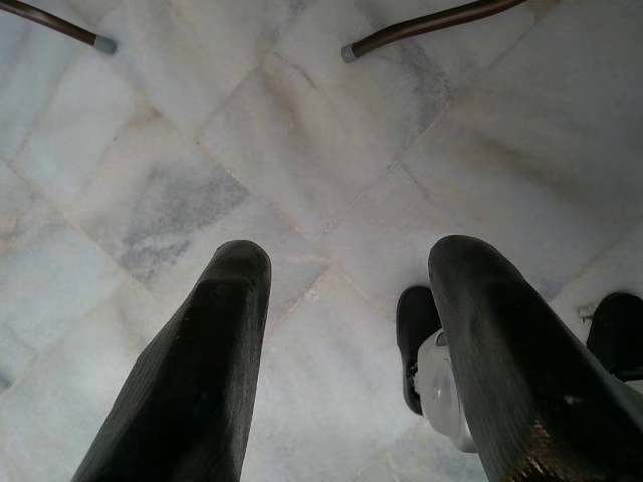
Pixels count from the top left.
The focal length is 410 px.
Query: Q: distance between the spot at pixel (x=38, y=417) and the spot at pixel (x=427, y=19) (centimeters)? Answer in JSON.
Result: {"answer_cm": 92.1}
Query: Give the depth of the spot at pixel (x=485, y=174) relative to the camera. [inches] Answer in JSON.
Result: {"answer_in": 25.1}
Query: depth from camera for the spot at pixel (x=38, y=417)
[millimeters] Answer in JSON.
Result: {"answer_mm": 747}
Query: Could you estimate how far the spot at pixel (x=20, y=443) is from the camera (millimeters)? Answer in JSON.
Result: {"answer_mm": 752}
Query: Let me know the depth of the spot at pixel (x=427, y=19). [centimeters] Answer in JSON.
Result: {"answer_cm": 58.8}
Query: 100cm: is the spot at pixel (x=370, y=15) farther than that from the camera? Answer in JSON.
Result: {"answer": false}
